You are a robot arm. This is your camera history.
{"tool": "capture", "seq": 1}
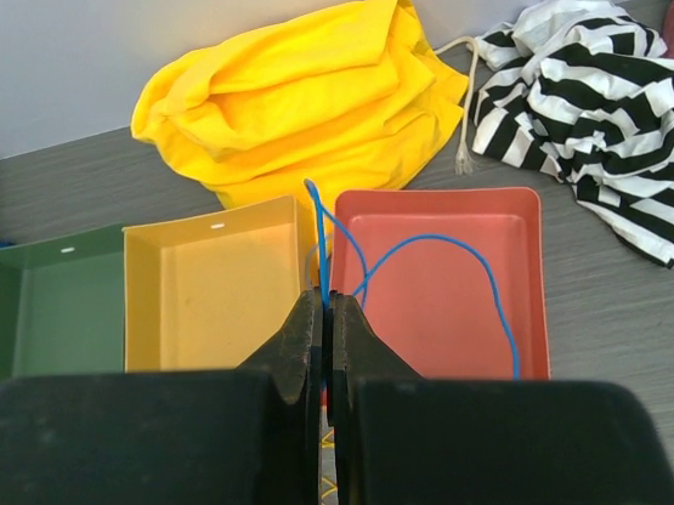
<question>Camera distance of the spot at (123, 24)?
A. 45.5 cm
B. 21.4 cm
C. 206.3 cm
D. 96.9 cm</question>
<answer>A</answer>
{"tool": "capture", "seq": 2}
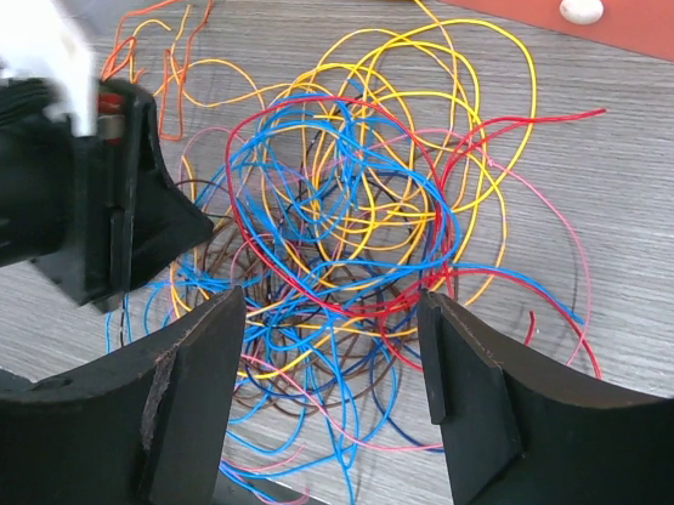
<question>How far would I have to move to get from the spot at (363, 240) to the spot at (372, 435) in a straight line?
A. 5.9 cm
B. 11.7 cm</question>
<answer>B</answer>
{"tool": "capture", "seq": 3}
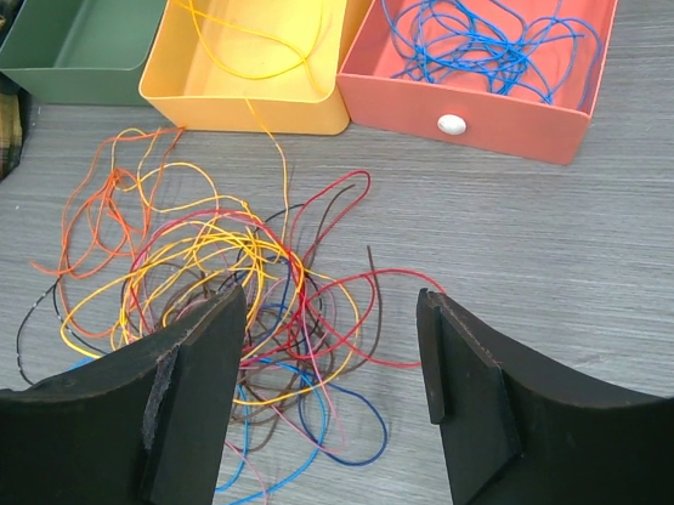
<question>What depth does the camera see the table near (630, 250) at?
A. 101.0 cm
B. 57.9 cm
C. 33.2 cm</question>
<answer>C</answer>
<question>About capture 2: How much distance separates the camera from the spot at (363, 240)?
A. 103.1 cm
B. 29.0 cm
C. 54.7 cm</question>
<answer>B</answer>
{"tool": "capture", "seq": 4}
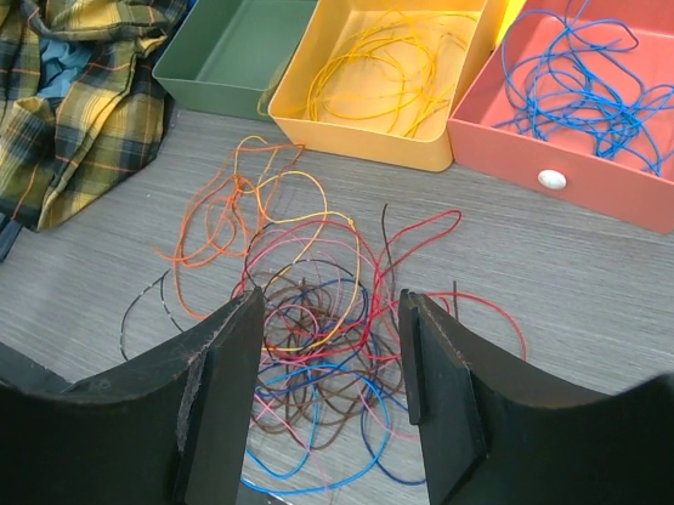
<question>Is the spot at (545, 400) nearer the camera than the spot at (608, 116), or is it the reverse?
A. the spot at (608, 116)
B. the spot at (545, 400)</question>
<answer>B</answer>
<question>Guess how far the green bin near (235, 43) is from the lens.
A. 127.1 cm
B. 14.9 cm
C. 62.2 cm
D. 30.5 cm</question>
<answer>C</answer>
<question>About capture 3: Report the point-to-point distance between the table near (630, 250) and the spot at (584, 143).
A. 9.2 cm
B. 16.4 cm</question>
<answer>A</answer>
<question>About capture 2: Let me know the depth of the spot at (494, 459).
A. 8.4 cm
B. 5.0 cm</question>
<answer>A</answer>
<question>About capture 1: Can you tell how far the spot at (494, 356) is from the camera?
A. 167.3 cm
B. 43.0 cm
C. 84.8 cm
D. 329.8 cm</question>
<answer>B</answer>
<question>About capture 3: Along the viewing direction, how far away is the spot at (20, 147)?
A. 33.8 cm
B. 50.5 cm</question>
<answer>B</answer>
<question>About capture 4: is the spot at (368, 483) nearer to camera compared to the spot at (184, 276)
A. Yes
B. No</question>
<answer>A</answer>
